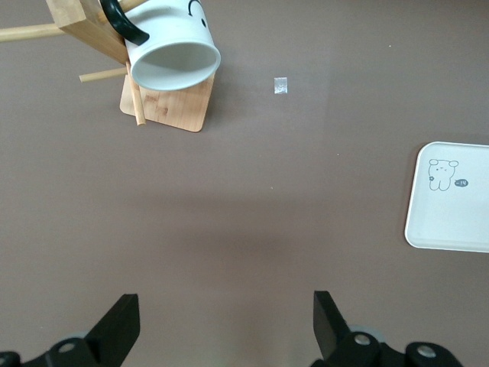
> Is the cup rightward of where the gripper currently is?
no
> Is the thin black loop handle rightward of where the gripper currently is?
no
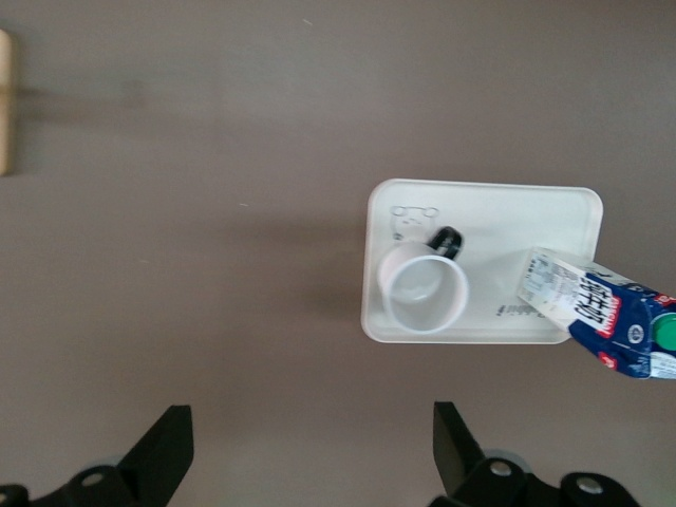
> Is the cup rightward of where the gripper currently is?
yes
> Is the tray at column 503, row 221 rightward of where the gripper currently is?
yes
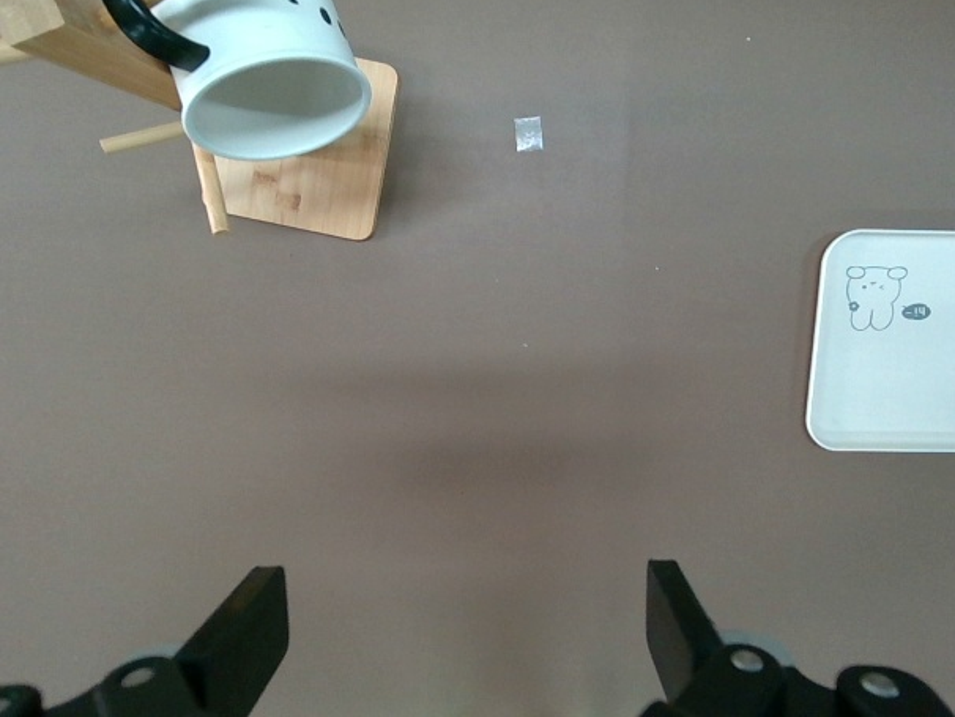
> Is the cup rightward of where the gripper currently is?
no
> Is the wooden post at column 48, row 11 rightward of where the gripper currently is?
no
